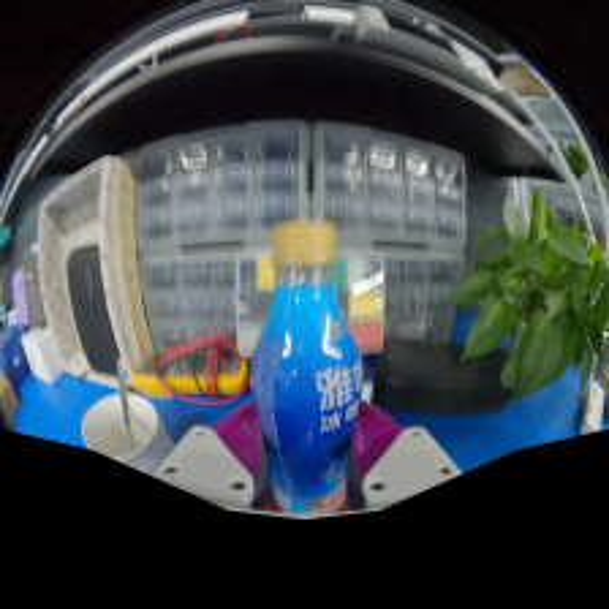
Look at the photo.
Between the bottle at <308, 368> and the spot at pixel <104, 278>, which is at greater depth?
the spot at pixel <104, 278>
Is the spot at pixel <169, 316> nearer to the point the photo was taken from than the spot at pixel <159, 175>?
no
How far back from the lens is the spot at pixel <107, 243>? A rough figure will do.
21 cm
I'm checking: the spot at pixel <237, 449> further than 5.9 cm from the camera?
yes
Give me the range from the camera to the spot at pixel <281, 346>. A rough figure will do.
9 cm
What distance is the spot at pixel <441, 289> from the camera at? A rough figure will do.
37 cm
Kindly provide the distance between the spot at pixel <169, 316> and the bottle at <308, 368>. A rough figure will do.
34 cm
